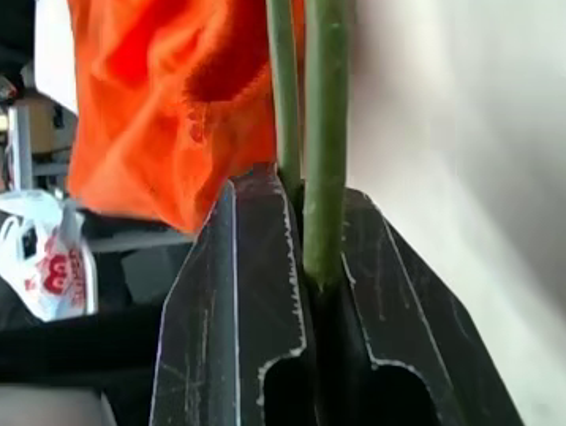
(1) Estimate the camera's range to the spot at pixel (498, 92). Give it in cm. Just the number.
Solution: 12.0
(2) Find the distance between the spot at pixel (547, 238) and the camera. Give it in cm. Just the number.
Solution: 11.4
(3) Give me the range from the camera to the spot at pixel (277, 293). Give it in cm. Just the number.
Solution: 6.3
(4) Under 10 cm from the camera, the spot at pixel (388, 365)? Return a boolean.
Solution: True
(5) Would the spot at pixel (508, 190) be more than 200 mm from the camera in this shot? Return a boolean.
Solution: False
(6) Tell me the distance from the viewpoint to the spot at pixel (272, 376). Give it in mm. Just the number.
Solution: 58
